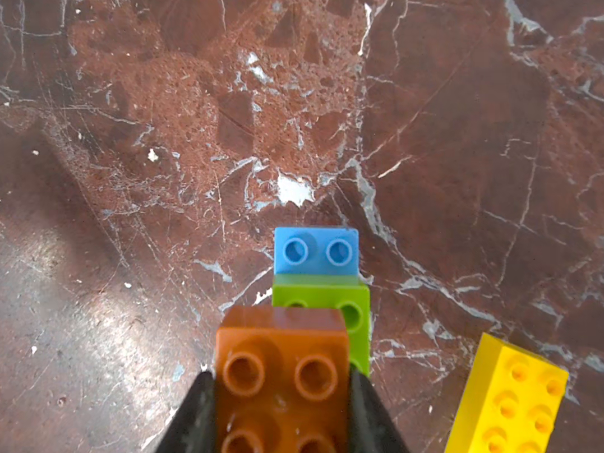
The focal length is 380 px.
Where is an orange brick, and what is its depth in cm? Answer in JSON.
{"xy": [281, 362], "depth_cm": 8.8}
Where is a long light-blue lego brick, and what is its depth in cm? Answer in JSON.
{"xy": [311, 250], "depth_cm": 13.9}
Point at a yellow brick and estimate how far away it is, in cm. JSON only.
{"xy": [513, 395], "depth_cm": 17.3}
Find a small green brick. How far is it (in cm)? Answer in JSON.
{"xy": [345, 297], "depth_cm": 12.2}
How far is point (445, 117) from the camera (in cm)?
20.1
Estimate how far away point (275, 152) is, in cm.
20.3
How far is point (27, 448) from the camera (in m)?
0.20
